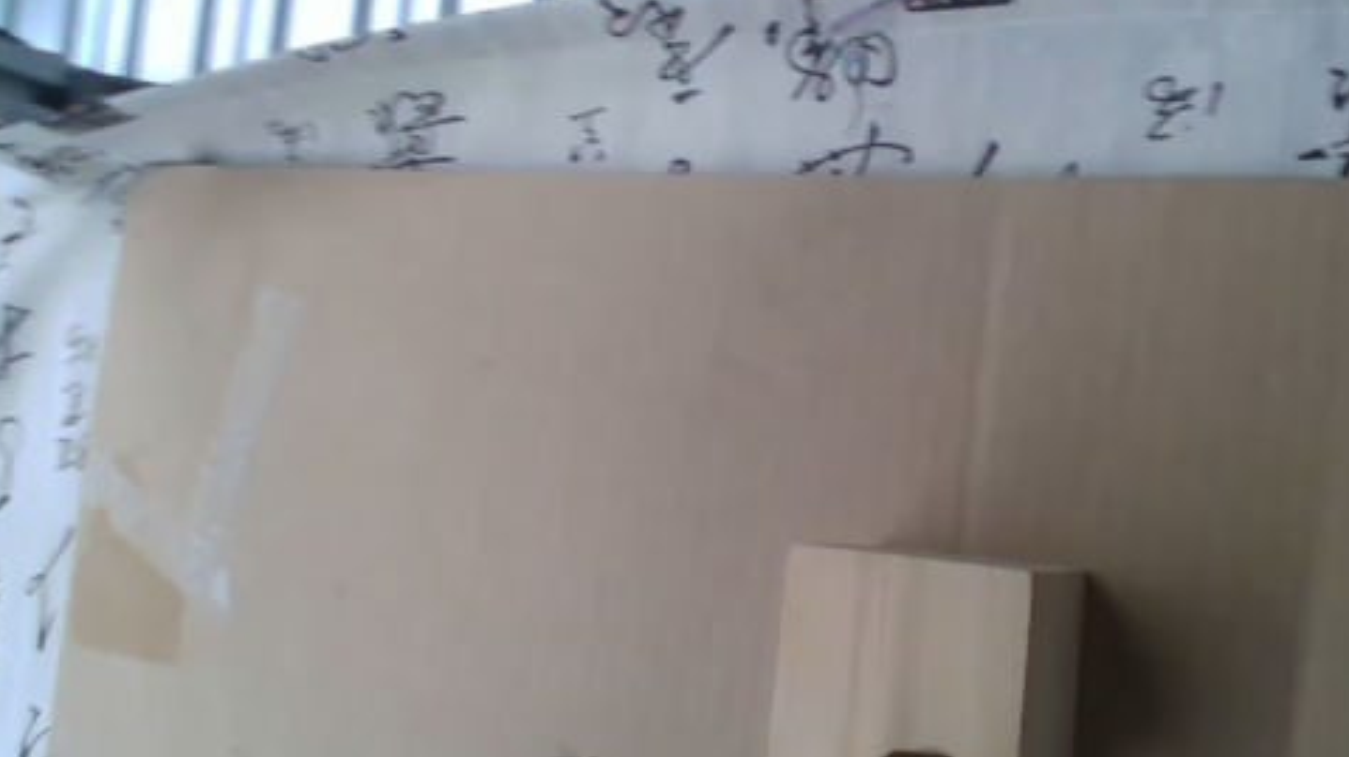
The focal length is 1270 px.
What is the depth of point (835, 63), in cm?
37.0
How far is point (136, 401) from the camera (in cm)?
47.3
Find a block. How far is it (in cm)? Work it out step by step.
Location: (930, 643)
Endpoints: (779, 674), (1074, 697)
Apparent span = √((1074 − 779)² + (697 − 674)²) = 296 px
Physical span ≈ 7.2 cm
Depth = focal length × physical span / apparent span = 1270 × 7.2 / 296 = 30.9 cm
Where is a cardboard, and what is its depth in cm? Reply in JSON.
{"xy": [1268, 398], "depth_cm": 31.4}
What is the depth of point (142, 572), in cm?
46.2
